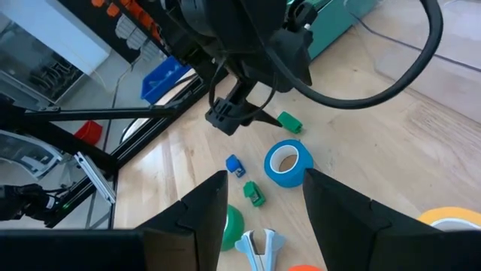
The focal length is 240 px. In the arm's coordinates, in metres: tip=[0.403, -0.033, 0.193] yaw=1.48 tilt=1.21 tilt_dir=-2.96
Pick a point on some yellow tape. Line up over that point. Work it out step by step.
Yellow tape: pixel (451, 219)
Spot straight below the gripper: below the image
Offset right in the image ≈ 0.074 m
Offset up in the image ≈ 0.025 m
Image right, in the arm's axes = (cos(yaw), sin(yaw)) = (cos(1.48), sin(1.48)) = (0.091, 0.996)
Image up, in the arm's axes = (-sin(yaw), cos(yaw)) = (-0.996, 0.091)
Move = offset right × image right + offset up × image up = 0.074 × (0.091, 0.996) + 0.025 × (-0.996, 0.091) = (-0.018, 0.076) m
Target = tip + move = (0.403, -0.033) + (-0.018, 0.076) = (0.385, 0.043) m
Length of the move = √((-0.018)² + 0.076²) = 0.078 m
Lined up before moving (within 0.02 m)? 0.078 ≥ 0.02, so no
